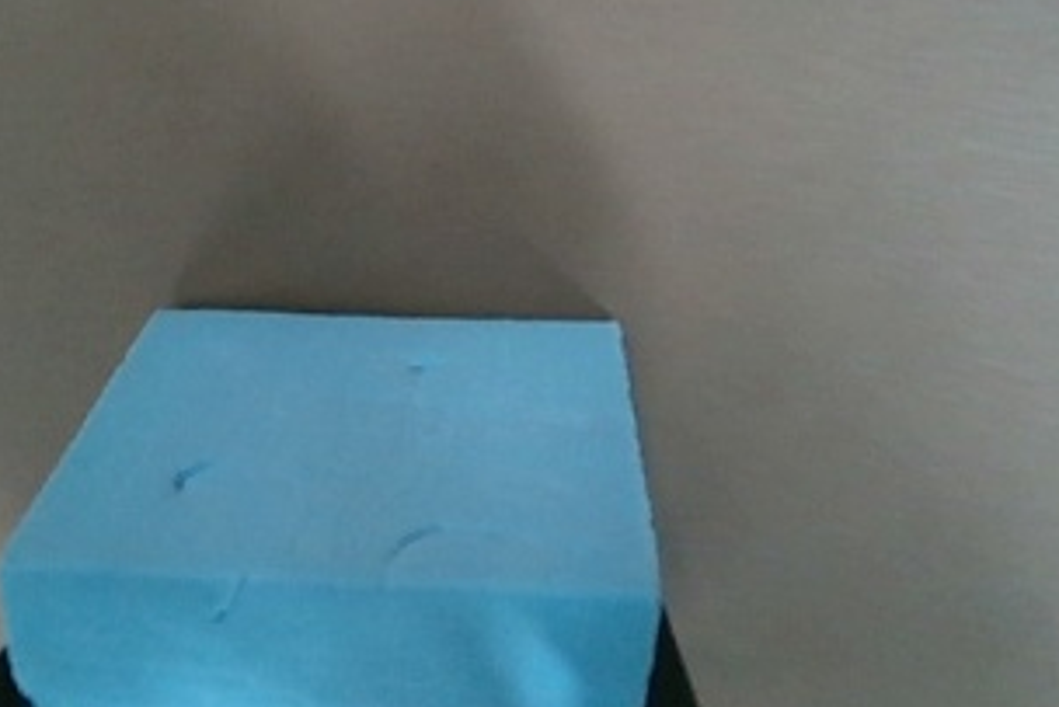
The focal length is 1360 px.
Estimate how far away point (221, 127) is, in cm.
17.1
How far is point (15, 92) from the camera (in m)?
0.17
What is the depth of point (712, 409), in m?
0.18
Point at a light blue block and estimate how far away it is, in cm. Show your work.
Position in the image: (332, 586)
Opposite edges: (15, 666), (646, 666)
Size in pixels = 646 - 15 = 631 px
True size ≈ 6.0 cm
Distance from the camera = focal length × true size / size in pixels = 1360 × 6.0 / 631 = 12.9 cm
